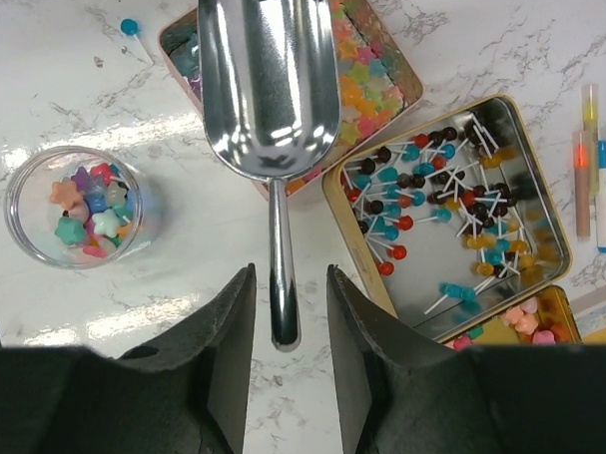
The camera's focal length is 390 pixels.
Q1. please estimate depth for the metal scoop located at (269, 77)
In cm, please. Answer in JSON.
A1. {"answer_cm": 16.8}

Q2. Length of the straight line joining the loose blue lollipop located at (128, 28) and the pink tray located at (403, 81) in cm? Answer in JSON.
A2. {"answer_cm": 25.4}

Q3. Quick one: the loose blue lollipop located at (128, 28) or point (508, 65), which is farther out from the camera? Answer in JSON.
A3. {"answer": "point (508, 65)"}

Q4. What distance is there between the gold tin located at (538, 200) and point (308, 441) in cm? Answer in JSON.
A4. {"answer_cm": 32.6}

